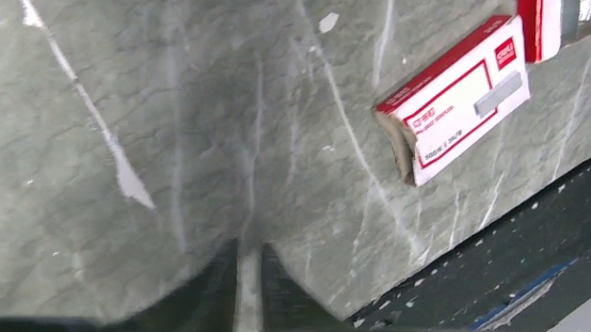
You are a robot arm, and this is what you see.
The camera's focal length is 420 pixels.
Give me a length estimate for the red-and-white box @ column 464, row 94. Roughly is fine.
Answer: 7 centimeters
what is distance of the red-and-white box @ column 464, row 94 to the camera
Roughly is fine.
Answer: 17 centimeters
